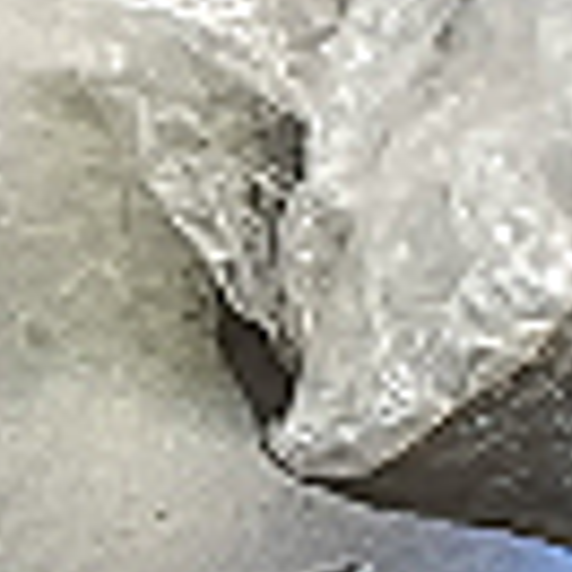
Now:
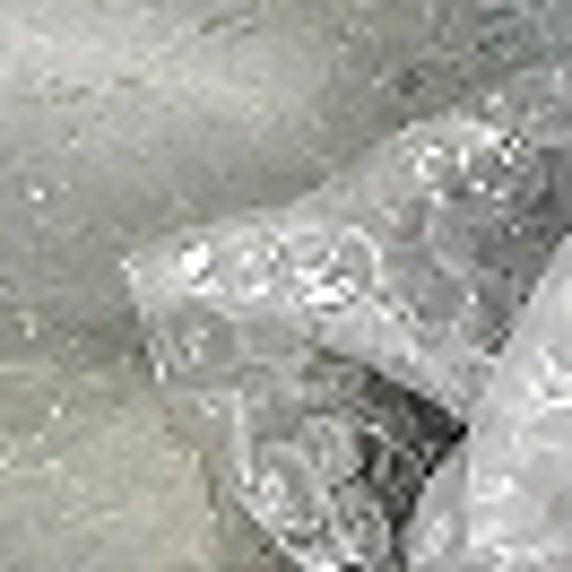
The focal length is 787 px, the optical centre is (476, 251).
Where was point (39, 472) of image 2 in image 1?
out of view
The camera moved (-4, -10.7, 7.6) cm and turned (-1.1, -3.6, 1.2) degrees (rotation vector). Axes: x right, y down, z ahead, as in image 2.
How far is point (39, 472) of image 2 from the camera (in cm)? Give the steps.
In image 1: out of view, so can't triangulate
Depth ≈ 26.9 cm
